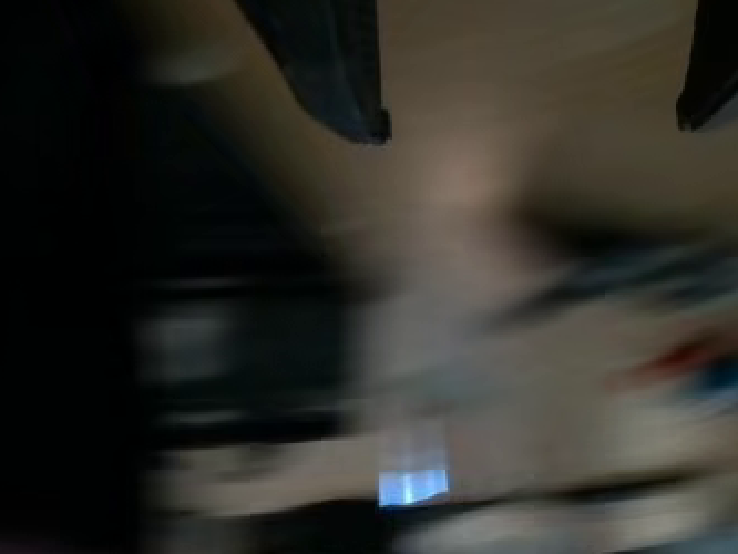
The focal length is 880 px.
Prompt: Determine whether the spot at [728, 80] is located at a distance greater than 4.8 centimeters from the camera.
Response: yes

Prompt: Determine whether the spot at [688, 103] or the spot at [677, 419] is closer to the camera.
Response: the spot at [688, 103]

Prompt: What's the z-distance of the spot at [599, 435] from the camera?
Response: 87.5 centimeters

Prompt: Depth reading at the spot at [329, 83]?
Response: 8.6 centimeters

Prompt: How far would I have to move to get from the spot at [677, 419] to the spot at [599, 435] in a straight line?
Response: 7.9 centimeters

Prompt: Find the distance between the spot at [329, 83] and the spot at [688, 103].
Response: 4.3 centimeters

